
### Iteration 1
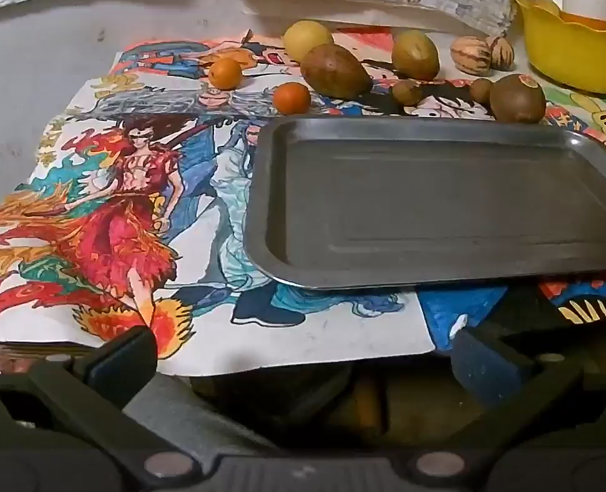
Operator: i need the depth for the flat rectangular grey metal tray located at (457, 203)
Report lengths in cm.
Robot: 29.9 cm.
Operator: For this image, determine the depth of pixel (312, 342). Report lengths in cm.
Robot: 20.4 cm.

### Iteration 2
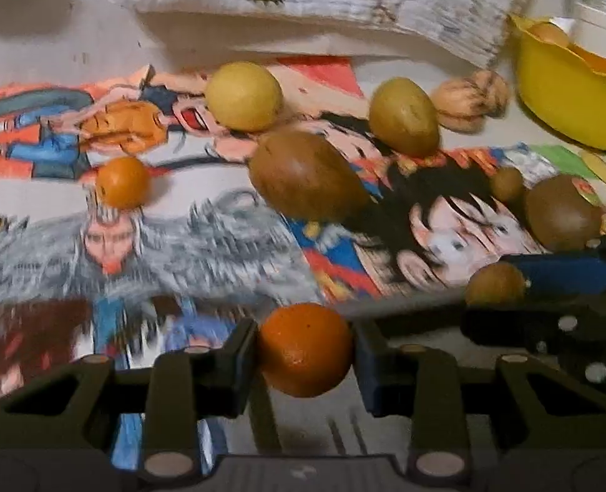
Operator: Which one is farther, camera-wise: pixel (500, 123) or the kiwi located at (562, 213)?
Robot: Pixel (500, 123).
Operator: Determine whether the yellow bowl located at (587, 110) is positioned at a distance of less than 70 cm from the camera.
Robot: Yes.
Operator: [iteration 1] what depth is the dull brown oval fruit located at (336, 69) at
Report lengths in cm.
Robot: 41.9 cm.
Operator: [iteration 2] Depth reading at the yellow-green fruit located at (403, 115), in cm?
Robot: 34.2 cm.

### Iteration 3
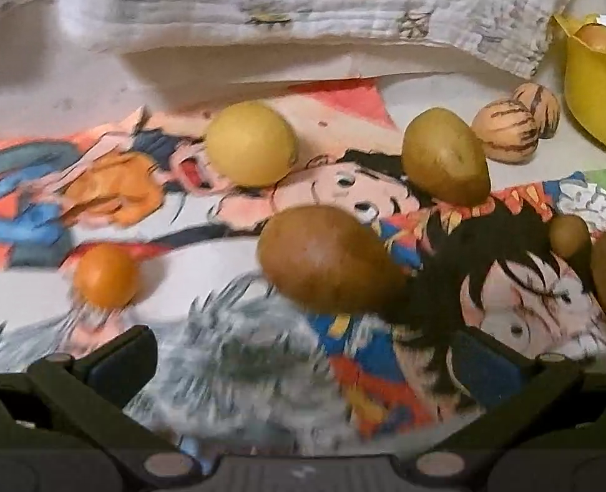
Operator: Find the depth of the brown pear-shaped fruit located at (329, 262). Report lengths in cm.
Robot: 20.8 cm.
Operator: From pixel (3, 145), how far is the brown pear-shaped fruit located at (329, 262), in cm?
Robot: 29.1 cm.
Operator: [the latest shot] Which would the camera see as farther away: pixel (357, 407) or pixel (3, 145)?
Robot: Pixel (3, 145).
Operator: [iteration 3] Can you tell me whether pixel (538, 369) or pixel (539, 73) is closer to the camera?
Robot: Pixel (538, 369).
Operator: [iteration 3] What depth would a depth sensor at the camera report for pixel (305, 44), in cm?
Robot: 33.5 cm.
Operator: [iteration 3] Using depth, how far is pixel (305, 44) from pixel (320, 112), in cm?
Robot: 6.3 cm.
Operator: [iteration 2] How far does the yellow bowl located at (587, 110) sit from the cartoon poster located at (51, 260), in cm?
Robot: 48.4 cm.
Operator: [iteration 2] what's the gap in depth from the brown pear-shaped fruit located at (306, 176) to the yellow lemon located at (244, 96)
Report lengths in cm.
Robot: 7.4 cm.
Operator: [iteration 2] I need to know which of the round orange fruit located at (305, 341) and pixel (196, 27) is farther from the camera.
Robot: Pixel (196, 27).
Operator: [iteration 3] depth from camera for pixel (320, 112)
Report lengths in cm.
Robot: 37.9 cm.
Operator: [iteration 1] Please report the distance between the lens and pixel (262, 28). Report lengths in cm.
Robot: 59.1 cm.
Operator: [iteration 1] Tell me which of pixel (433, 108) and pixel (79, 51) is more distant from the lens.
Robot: Pixel (79, 51).
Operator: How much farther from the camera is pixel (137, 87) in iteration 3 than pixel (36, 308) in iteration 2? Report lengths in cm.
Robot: 10.9 cm.
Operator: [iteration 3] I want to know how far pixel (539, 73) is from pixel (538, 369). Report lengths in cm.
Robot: 44.7 cm.
